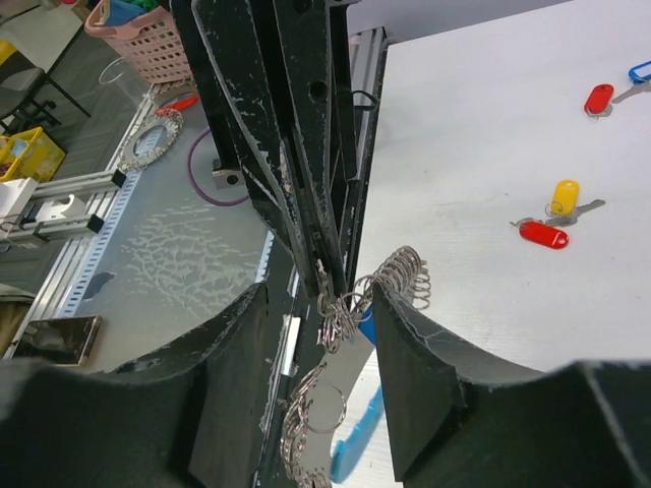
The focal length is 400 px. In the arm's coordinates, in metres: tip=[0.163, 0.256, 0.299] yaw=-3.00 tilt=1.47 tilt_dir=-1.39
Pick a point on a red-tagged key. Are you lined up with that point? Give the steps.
Red-tagged key: at (534, 231)
Going straight down, the gripper lands at: (325, 295)
Gap right in the image ≈ 0.139 m
Gap up in the image ≈ 0.176 m
Image right, in the arm's axes = (cos(yaw), sin(yaw)) = (cos(-3.00), sin(-3.00)) = (-0.990, -0.141)
Image up, in the arm's axes = (-sin(yaw), cos(yaw)) = (0.141, -0.990)
Move = gap right * image right + gap up * image up = 0.139 * (-0.990, -0.141) + 0.176 * (0.141, -0.990) = (-0.113, -0.194) m
New position = tip + move = (0.163, 0.256) + (-0.113, -0.194) = (0.050, 0.062) m
Distance to move = sqrt((-0.113)^2 + (-0.194)^2) = 0.225 m
Lined up (within 0.02 m)? 0.225 >= 0.02, so no
